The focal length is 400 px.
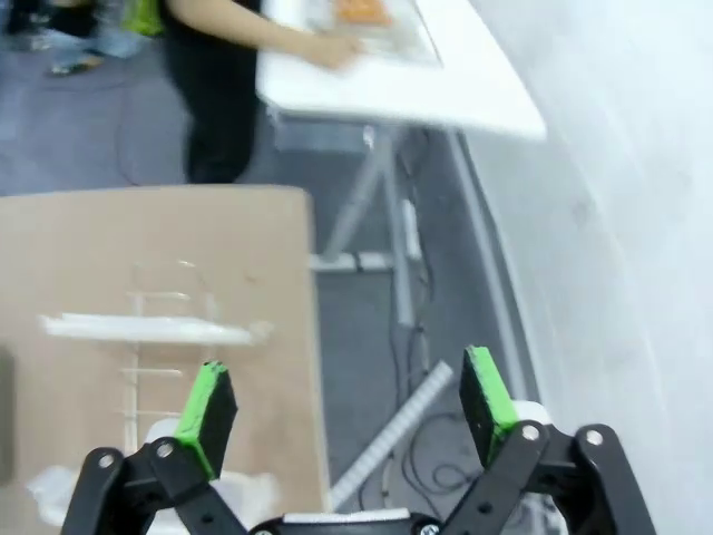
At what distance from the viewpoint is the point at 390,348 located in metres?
1.65

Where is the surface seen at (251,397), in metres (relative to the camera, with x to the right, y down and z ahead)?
(-0.122, 0.136, 0.424)

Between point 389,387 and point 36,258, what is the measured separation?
1369mm

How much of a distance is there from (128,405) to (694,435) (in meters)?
1.43

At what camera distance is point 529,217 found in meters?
1.66

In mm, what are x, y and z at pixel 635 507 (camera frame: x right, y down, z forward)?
(58, 49, 61)

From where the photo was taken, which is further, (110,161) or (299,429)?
(110,161)

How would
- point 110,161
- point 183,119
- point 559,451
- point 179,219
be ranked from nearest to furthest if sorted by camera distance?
1. point 559,451
2. point 179,219
3. point 110,161
4. point 183,119

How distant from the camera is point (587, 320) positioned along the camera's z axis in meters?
1.37

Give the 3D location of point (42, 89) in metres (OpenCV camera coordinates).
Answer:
(-1.787, -1.038, 1.581)

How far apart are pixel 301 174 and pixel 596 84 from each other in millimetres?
1290

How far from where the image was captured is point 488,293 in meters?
1.83

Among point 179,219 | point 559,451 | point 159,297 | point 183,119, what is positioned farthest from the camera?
point 183,119

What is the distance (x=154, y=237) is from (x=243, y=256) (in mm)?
125

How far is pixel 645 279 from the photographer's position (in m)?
1.10

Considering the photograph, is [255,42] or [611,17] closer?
[255,42]

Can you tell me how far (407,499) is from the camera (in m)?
1.37

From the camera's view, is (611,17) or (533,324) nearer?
(611,17)

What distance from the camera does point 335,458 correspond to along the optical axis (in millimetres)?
1417

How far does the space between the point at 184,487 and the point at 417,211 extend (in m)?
1.94

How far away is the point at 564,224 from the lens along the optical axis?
57.31 inches

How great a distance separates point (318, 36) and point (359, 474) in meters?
1.39

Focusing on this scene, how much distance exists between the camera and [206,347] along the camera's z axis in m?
0.44
